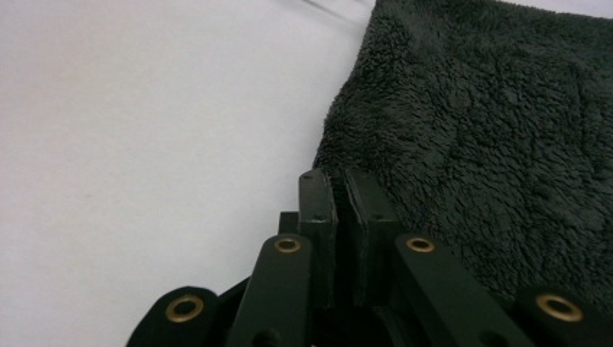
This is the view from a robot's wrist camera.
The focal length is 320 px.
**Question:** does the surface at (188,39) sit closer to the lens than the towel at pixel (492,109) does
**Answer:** no

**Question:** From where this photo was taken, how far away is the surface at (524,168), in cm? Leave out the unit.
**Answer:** 13.3

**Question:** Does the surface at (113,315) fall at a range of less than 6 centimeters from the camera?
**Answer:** no

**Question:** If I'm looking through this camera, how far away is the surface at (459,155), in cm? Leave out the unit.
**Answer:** 13.7

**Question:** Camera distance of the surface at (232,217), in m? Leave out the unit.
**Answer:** 0.139

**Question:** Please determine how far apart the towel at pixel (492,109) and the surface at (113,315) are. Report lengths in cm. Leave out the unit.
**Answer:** 19.2

